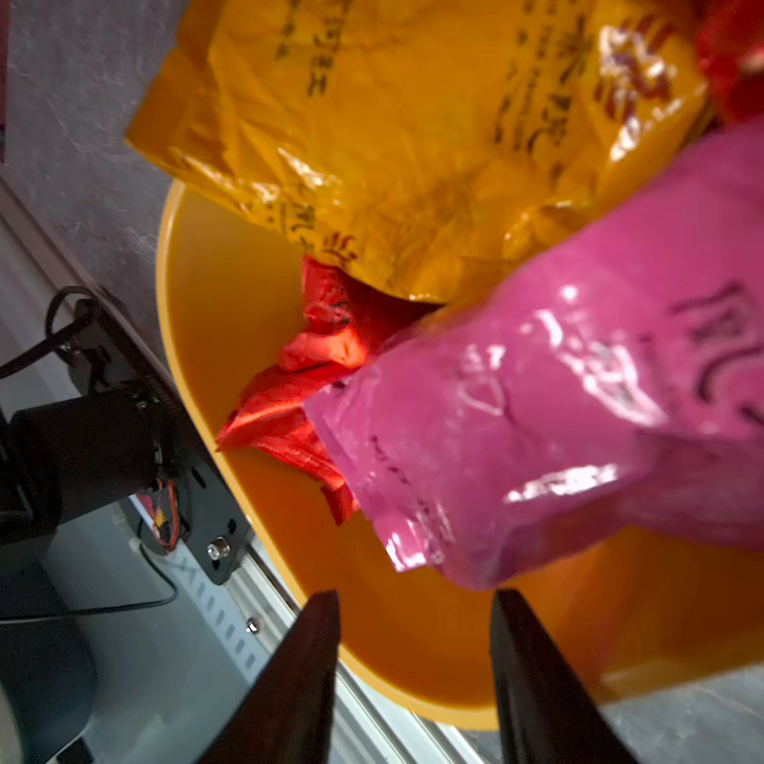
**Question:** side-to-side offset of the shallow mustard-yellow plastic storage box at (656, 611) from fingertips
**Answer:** 49 millimetres right to line up with the shallow mustard-yellow plastic storage box at (656, 611).

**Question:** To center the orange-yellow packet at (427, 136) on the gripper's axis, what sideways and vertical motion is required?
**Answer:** The in-plane displacement from the gripper axis to the orange-yellow packet at (427, 136) amounts to 2 millimetres right and 90 millimetres up.

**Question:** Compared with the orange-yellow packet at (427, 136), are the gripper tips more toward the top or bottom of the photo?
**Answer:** The gripper tips are closer to the bottom edge than the orange-yellow packet at (427, 136).

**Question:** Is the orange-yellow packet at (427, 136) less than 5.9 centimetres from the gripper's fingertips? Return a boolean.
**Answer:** false

